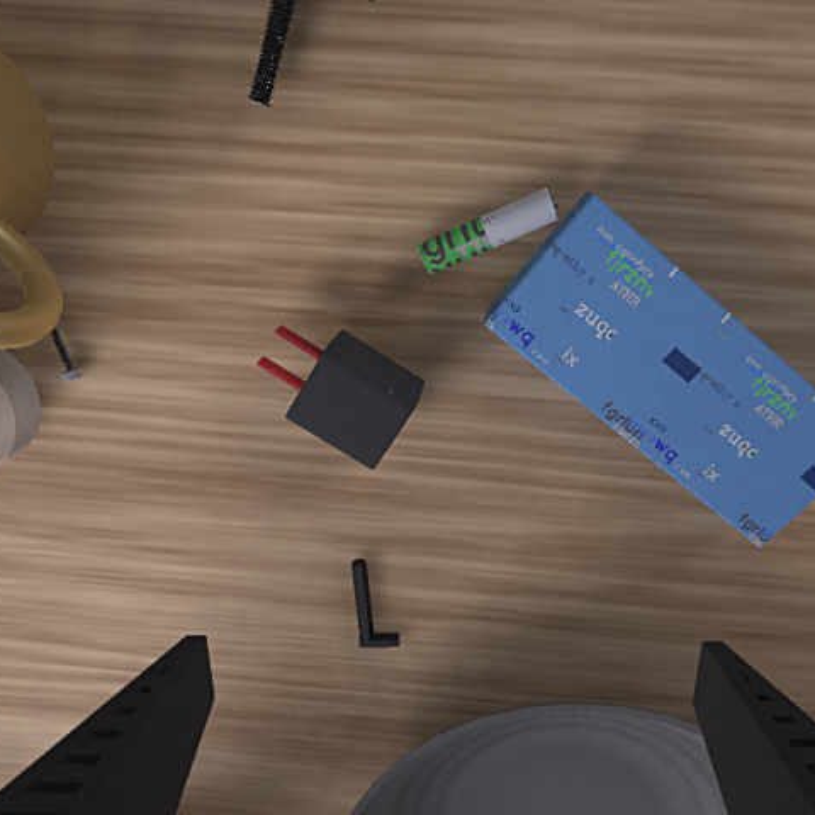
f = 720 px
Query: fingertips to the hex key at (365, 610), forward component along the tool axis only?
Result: 12.1 centimeters
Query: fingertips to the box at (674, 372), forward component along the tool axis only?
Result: 10.4 centimeters
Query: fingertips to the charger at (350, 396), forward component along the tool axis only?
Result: 10.2 centimeters
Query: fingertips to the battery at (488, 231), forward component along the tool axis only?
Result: 11.8 centimeters
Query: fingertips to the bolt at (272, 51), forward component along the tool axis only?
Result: 12.0 centimeters
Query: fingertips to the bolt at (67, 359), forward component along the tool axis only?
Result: 12.9 centimeters
